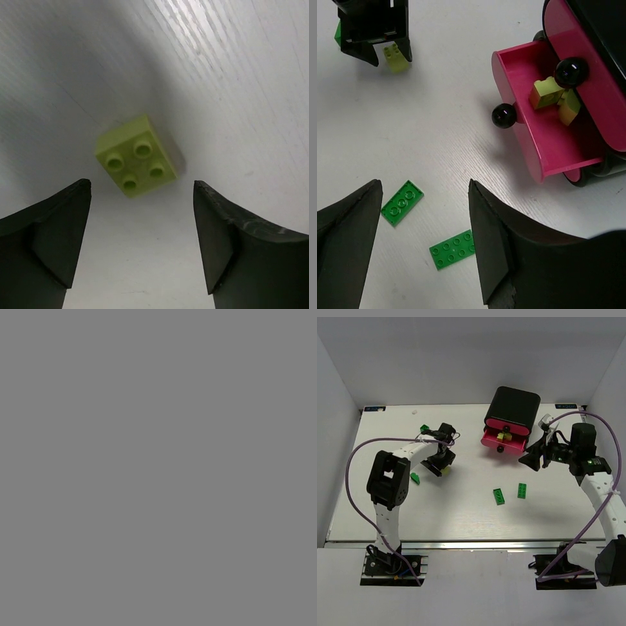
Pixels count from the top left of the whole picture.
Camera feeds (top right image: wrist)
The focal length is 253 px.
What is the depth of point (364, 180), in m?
0.403
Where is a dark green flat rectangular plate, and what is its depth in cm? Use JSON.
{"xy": [402, 203], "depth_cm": 37.6}
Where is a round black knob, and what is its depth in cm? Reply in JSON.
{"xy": [503, 116], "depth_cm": 29.7}
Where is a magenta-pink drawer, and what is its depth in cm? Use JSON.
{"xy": [532, 145], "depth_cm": 26.8}
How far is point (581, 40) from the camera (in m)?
0.238
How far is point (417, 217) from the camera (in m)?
0.372
